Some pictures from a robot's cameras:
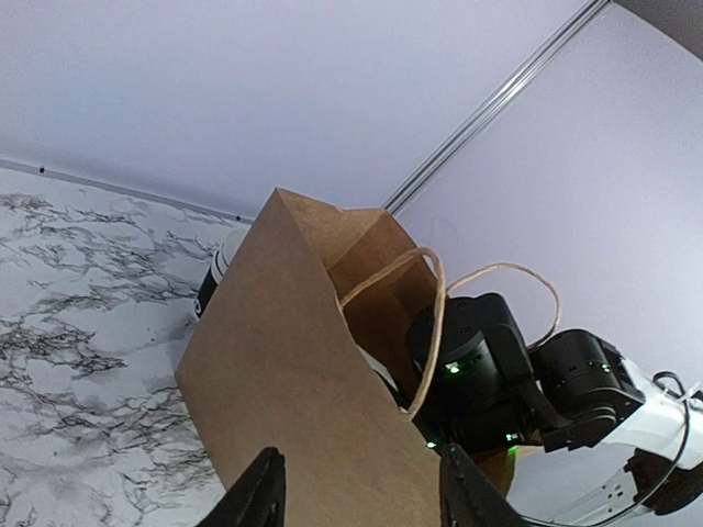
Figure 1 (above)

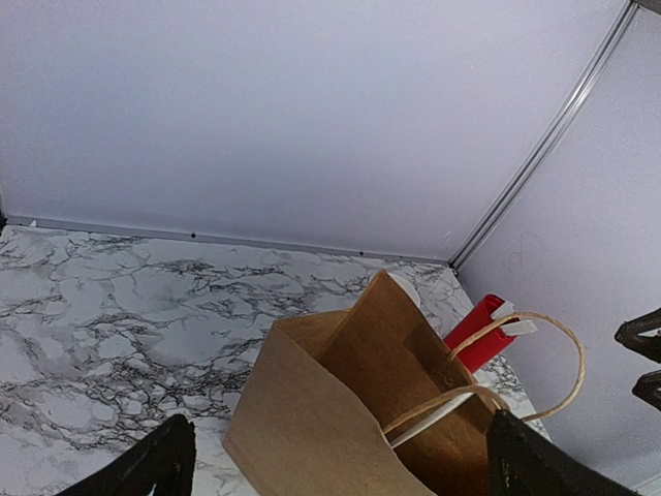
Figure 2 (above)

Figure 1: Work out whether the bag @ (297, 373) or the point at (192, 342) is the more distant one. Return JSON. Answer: {"answer": "point at (192, 342)"}
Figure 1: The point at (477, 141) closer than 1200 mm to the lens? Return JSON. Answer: {"answer": true}
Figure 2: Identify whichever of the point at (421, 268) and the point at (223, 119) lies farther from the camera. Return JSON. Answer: {"answer": "point at (421, 268)"}
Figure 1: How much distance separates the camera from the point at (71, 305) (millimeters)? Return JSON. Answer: {"answer_mm": 366}
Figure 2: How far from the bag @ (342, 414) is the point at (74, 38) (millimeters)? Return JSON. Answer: {"answer_mm": 599}
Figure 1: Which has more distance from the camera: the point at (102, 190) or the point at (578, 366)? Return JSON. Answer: {"answer": "point at (102, 190)"}
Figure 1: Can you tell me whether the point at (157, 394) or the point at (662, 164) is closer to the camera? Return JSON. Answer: {"answer": "point at (157, 394)"}
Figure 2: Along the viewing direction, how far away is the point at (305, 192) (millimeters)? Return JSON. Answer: {"answer_mm": 706}
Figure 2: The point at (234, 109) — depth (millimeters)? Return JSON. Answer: {"answer_mm": 535}
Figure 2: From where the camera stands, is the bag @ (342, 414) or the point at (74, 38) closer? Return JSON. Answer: {"answer": "bag @ (342, 414)"}
